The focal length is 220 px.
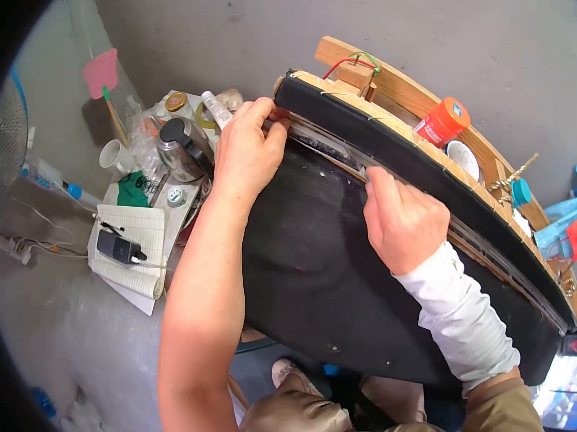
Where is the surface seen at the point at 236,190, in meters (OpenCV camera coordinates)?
(-0.049, -0.024, 0.203)

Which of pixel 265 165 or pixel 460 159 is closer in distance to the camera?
pixel 265 165

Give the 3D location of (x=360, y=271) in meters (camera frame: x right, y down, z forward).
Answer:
(0.082, 0.064, 0.239)

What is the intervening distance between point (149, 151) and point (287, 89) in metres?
0.44

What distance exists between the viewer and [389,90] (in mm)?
275

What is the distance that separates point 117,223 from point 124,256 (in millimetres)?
114

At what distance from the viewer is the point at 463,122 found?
0.630 feet

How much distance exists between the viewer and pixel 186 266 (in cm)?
18.1

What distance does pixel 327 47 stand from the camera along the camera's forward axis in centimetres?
26.1

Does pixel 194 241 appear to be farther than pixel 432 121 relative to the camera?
No

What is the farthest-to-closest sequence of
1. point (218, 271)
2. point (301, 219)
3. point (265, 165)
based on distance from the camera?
point (301, 219) > point (265, 165) > point (218, 271)

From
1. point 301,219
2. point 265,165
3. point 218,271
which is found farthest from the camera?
point 301,219

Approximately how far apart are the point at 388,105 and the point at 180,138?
0.39 meters

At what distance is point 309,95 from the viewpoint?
0.20 m

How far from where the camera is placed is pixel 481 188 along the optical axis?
0.604 feet

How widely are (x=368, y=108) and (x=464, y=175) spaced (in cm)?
13.0

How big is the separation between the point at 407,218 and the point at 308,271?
0.12 metres

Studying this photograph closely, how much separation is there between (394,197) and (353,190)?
0.277ft

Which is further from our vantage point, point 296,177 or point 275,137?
point 296,177

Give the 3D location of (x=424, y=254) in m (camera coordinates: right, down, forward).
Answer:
(0.128, 0.038, 0.179)

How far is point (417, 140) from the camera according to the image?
19.0 cm

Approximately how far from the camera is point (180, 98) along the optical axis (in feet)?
1.33

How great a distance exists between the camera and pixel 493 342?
0.14 meters
